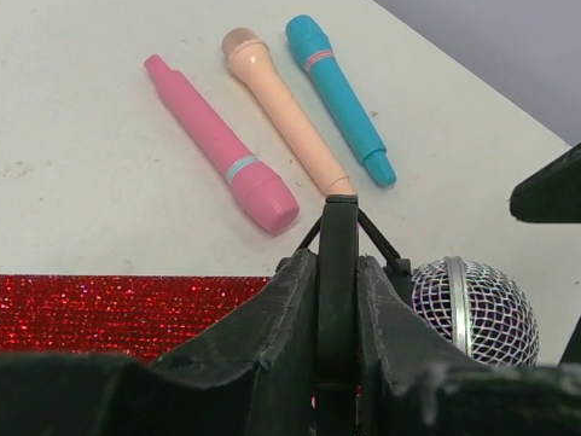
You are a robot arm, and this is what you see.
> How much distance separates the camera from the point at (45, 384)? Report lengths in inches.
1.4in
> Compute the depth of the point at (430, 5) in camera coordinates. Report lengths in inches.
28.7in
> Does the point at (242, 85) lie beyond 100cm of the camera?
No
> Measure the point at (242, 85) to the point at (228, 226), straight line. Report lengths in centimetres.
18.3cm
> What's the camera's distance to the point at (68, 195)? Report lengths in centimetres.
48.8cm
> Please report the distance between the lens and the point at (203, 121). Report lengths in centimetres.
52.0cm
